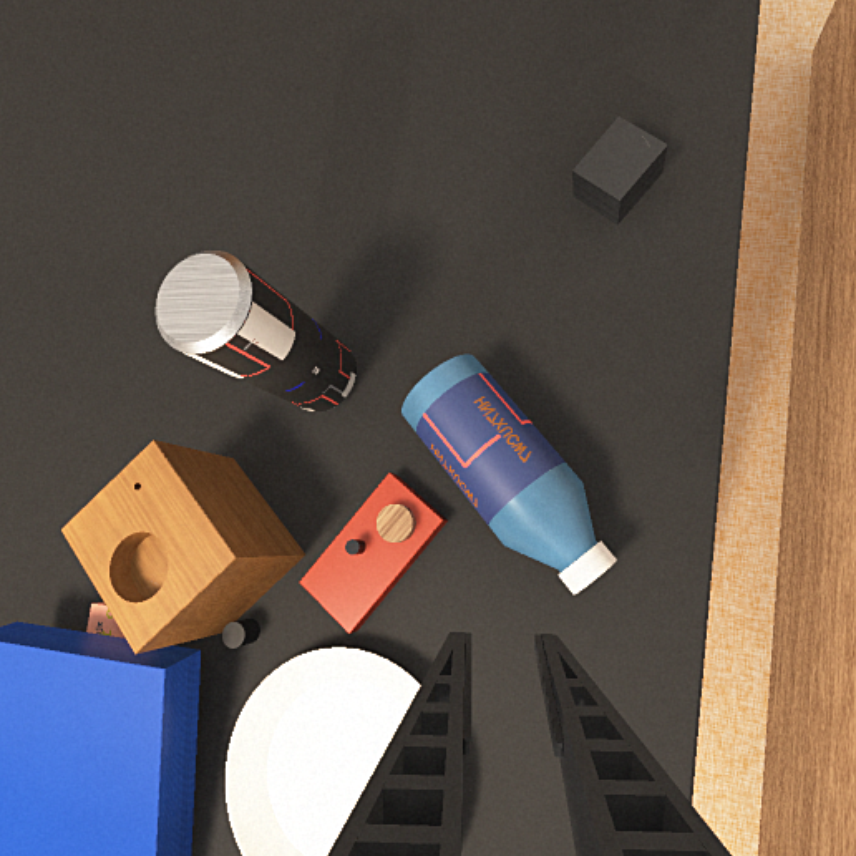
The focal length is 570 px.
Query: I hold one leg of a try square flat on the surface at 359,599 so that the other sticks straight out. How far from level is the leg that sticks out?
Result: About 90°.
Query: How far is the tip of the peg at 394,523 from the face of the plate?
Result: About 0.3 inches.
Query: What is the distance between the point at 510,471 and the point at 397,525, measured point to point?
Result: About 3.4 inches.
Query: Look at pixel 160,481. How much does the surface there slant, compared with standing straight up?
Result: About 90°.
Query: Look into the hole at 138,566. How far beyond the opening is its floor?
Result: About 0.6 inches.
